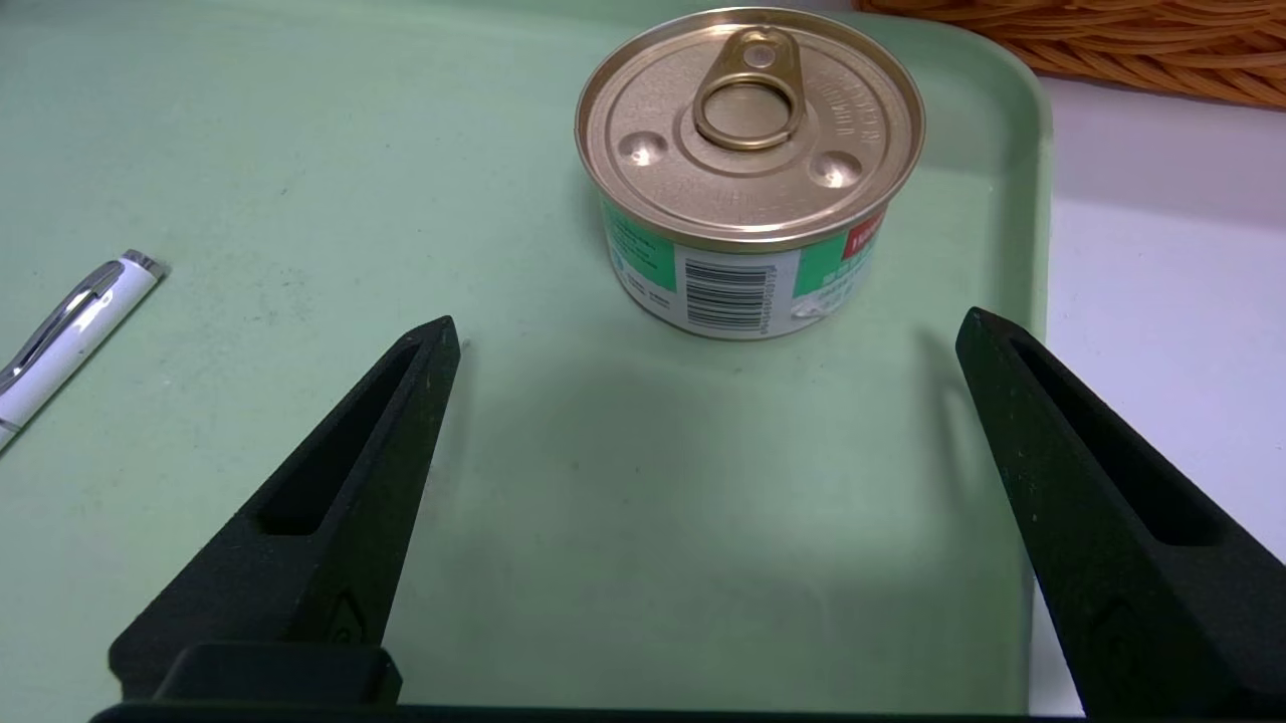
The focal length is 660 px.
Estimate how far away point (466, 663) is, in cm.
11.7
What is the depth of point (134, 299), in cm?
16.2
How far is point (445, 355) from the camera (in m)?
0.13
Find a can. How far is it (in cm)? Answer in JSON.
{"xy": [752, 108], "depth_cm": 12.1}
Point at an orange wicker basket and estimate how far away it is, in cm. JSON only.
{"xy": [1181, 46], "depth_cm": 16.9}
